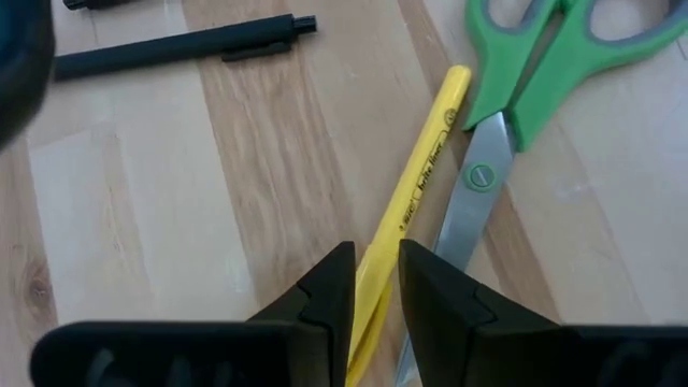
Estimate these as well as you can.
To get my fingers lined up with the yellow pen at x=421, y=161, which way and how far do I move sideways in centimeters? Round it.
=> right 2 centimetres
Please say whether the green-handled scissors at x=497, y=67 lies to the right of the robot's hand. Answer yes or no.
=> yes
Teleop check — nudging the hand 3 centimetres forward, would it still be short of the green-handled scissors at x=497, y=67? Answer yes or no.
=> yes
How far away along the pointing direction is the yellow pen at x=421, y=161 from the gripper fingertips in centimeters? Round it.
=> 3 centimetres
